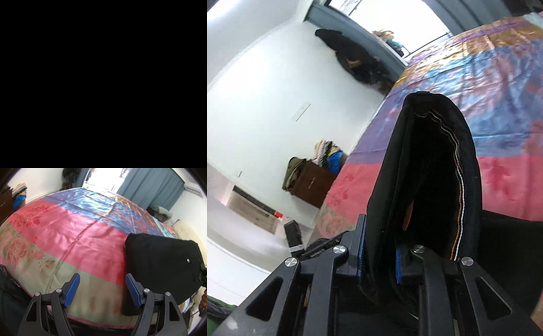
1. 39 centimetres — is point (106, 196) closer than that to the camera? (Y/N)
N.
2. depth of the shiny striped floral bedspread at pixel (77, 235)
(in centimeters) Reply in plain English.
Maybe 25.1 centimetres.
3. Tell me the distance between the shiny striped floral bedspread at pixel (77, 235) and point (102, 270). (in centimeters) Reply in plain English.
About 14.1 centimetres.
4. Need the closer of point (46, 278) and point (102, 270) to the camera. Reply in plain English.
Should be point (46, 278).
